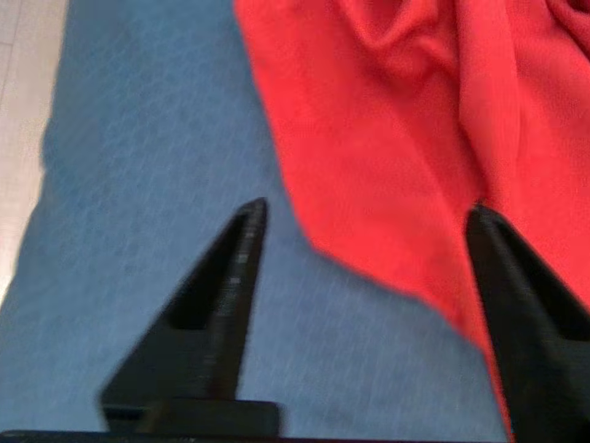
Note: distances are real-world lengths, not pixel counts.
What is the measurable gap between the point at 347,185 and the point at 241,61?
0.074 meters

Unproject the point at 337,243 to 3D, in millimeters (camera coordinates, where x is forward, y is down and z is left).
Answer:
(182, 10, -20)

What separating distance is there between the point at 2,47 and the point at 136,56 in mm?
859

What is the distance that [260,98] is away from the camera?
0.186 m

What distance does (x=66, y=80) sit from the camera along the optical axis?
19.8 centimetres

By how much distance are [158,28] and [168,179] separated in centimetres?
6.8

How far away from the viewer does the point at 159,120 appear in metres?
0.189

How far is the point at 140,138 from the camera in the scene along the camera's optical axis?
190 millimetres

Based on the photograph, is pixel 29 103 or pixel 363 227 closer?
pixel 363 227

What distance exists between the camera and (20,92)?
0.835 m

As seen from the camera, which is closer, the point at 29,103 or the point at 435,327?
the point at 435,327

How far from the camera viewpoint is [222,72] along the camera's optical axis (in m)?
0.186

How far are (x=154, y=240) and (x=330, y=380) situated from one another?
0.344 feet

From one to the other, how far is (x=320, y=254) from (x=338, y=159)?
1.79 inches

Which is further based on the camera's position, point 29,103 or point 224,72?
point 29,103

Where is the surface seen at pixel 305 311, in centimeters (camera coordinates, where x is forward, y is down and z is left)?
(19.0, 4.3, -0.5)

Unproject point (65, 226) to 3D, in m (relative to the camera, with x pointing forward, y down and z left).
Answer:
(0.195, 0.003, 0.105)

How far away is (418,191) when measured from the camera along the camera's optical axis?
17.7 cm

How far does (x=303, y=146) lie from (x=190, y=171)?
5.3 cm

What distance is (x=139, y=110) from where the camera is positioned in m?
0.190

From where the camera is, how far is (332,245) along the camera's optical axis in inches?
7.17
